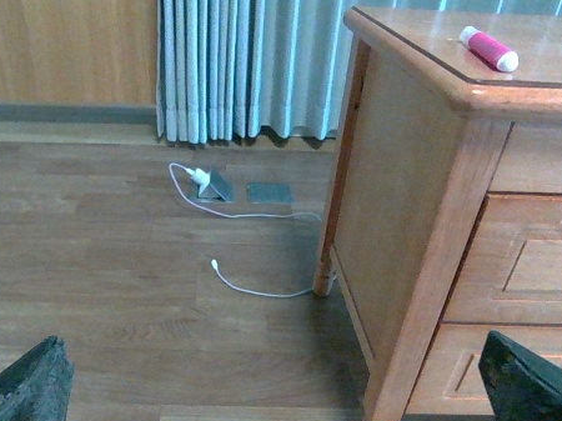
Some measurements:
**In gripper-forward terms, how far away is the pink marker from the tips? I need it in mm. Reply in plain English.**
The forward offset of the pink marker from the gripper's fingertips along the tool axis is 373 mm.

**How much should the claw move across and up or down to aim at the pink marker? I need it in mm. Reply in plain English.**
To face the pink marker head-on, the hand should translate 222 mm to the right and 12 mm up.

